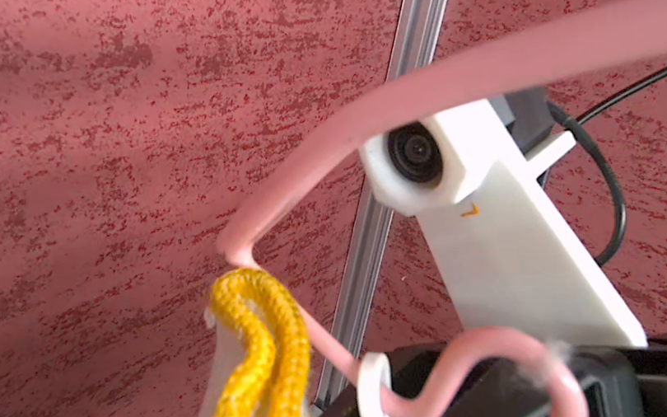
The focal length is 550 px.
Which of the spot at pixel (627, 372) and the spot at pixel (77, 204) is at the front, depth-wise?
spot at pixel (627, 372)
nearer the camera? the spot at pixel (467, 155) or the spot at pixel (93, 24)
spot at pixel (467, 155)
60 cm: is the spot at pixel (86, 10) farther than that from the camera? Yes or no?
No
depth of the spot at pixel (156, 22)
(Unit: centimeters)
34.3
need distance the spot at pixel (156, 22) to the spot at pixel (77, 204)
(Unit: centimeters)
12.2
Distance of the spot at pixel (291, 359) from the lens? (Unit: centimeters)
10.0
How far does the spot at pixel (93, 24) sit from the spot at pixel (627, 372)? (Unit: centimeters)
30.1
